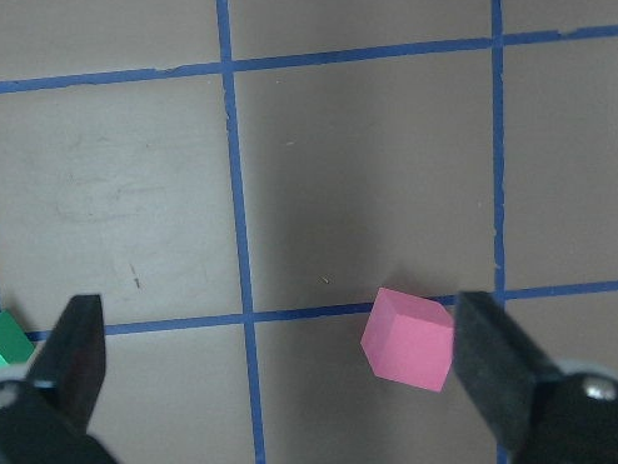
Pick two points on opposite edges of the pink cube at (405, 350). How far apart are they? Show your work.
True size ≈ 7.5 cm
Edges: (398, 380), (420, 298)
Apparent size = √((420 − 398)² + (380 − 298)²) = 85 px
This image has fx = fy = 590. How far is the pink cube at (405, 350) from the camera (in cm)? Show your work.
Depth = focal length × true size ÷ apparent size = 590 × 7.5 ÷ 85 = 52.1 cm
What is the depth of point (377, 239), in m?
0.545
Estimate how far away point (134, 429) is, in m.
0.579
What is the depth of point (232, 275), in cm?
55.1
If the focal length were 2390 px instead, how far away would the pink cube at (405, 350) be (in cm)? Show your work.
Depth = focal length × true size ÷ apparent size = 2390 × 7.5 ÷ 85 = 210.9 cm
